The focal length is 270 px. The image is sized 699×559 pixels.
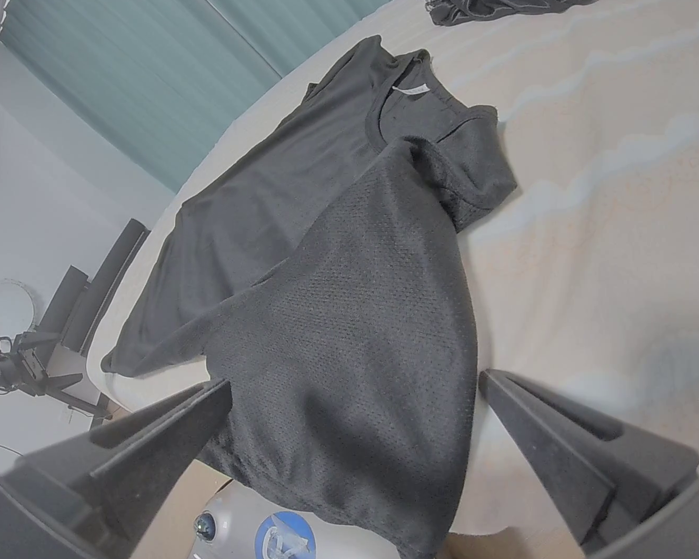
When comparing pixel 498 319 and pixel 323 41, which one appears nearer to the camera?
pixel 498 319

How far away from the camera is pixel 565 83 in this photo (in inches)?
4.33

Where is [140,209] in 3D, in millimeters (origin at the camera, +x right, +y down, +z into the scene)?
(-1900, -586, 2052)

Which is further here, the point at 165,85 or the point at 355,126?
the point at 165,85

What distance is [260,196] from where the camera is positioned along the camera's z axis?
0.288 meters

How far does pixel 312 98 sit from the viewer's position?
344 millimetres

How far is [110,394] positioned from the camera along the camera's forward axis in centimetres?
37.7

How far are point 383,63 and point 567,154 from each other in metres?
0.248

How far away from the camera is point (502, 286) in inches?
3.74

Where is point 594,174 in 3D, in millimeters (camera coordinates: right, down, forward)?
(102, -40, 84)

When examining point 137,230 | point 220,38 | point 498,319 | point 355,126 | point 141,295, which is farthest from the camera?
point 137,230

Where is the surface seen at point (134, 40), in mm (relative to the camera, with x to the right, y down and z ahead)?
(-1458, -1542, 1091)

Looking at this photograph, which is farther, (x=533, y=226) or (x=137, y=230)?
(x=137, y=230)

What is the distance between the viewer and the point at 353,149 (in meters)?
0.212

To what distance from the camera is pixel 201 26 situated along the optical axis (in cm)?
108.6

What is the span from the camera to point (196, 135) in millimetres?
1787

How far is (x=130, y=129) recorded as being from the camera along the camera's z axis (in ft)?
5.558

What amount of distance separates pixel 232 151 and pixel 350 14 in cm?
117.7

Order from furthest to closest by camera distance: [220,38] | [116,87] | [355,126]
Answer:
[116,87], [220,38], [355,126]

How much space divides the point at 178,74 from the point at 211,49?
339 millimetres

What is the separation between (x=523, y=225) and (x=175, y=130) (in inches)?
97.29

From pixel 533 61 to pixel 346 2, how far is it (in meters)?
1.554

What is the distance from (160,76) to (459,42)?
2.165 m
